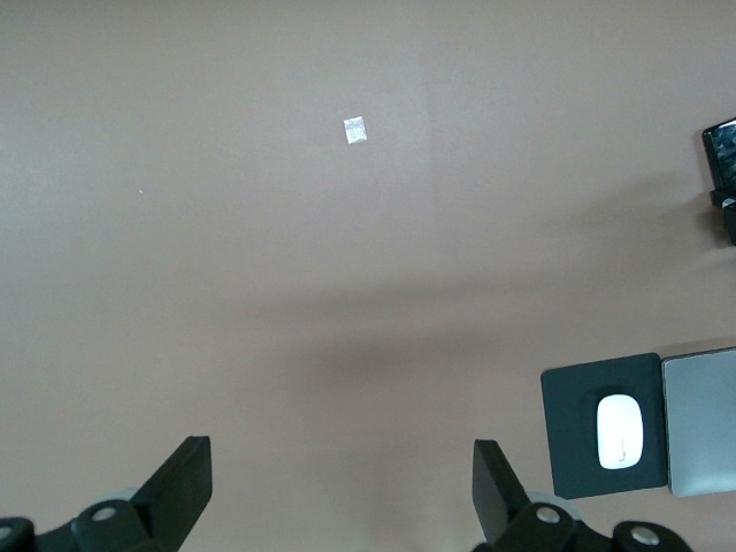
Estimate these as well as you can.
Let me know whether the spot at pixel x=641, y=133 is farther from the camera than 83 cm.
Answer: Nope.
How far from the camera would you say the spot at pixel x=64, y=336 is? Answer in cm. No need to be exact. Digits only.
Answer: 63
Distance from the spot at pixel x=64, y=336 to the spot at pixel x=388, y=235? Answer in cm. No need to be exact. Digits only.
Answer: 48
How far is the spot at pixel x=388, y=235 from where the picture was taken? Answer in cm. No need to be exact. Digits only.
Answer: 58
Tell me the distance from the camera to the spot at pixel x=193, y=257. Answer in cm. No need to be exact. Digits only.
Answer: 60
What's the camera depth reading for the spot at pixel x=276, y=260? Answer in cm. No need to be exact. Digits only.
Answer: 60
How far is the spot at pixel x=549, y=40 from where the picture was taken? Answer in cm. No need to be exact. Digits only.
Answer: 53
